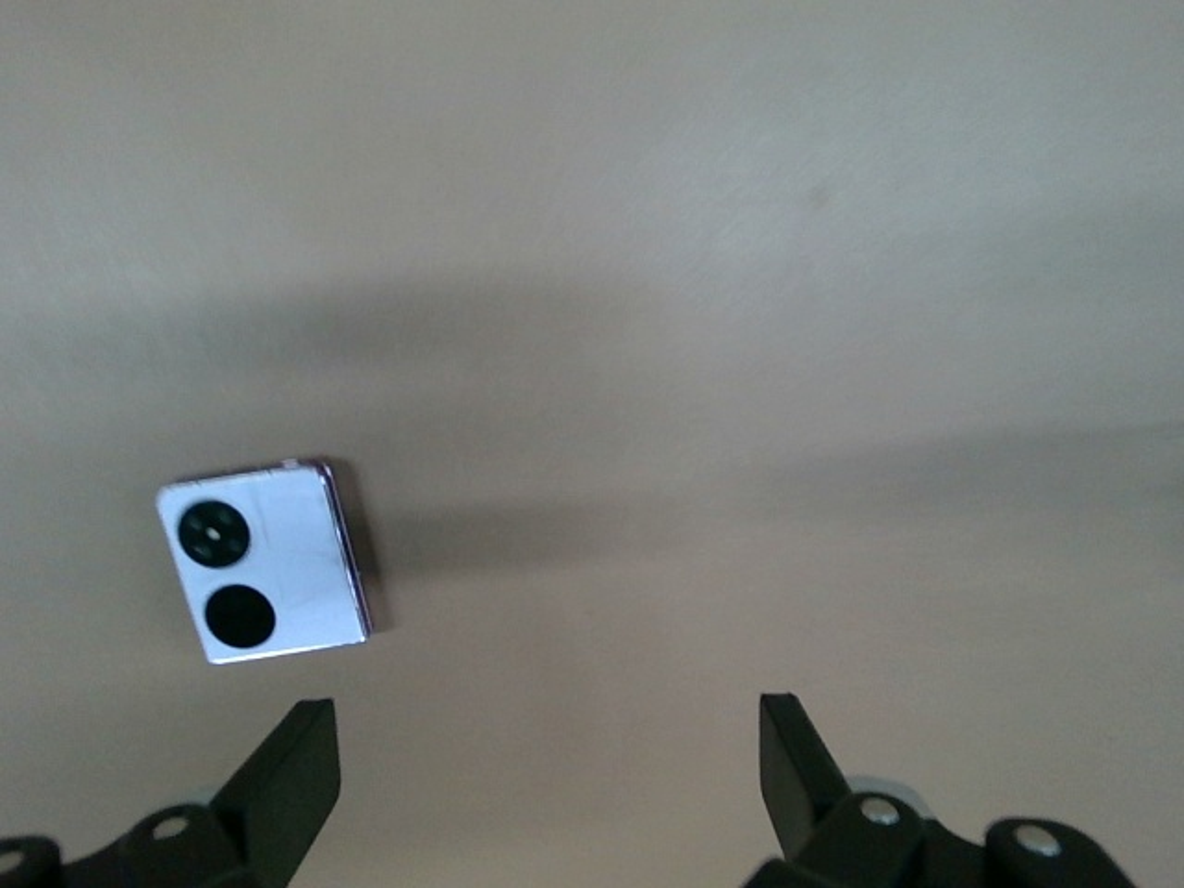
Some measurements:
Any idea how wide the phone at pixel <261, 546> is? 7.4 centimeters
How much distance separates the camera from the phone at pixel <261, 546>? 30.5 centimeters
